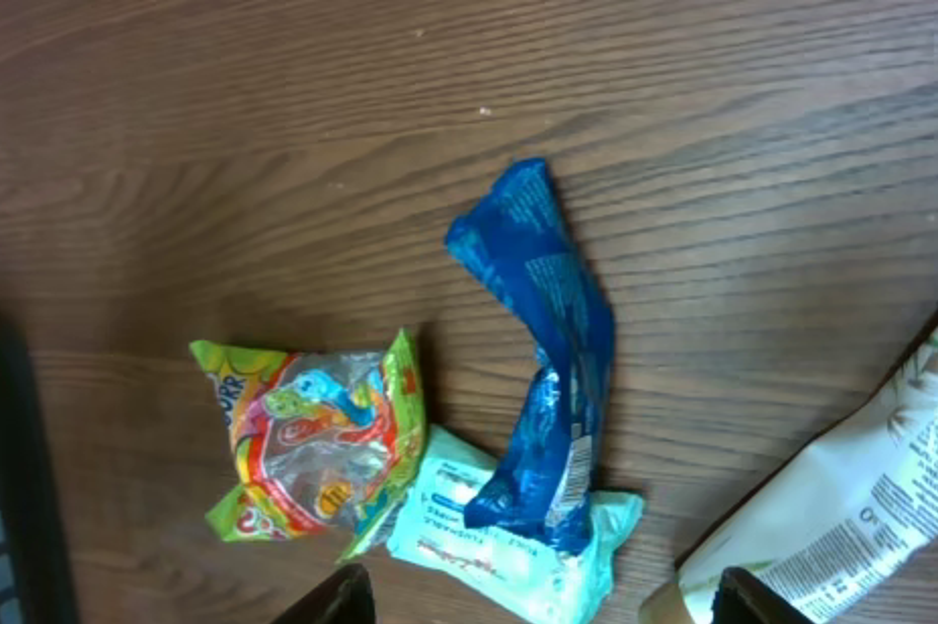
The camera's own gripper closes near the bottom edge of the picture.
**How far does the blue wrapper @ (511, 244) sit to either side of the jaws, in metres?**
Left by 0.013 m

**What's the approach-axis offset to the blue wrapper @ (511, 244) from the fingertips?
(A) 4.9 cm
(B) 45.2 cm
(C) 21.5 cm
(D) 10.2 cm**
C

